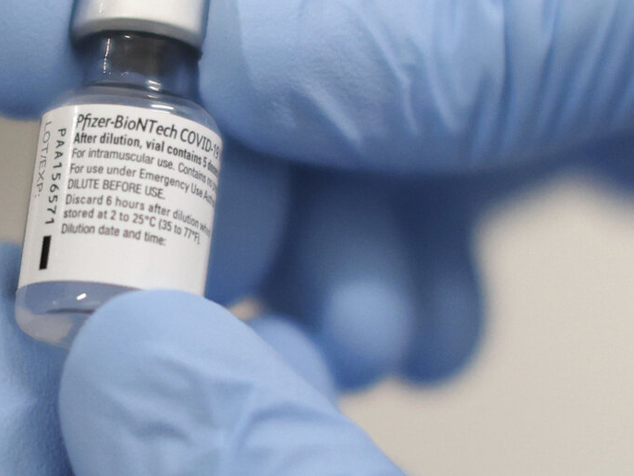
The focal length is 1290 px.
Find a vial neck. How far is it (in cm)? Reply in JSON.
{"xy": [142, 64], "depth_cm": 12.3}
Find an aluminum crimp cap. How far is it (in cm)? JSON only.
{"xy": [141, 4], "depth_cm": 12.0}
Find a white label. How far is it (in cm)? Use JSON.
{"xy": [122, 199], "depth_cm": 11.4}
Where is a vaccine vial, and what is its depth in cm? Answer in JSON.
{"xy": [123, 157], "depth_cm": 11.5}
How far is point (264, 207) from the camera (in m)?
0.140
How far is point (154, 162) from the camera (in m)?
0.115
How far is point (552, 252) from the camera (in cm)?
16.8
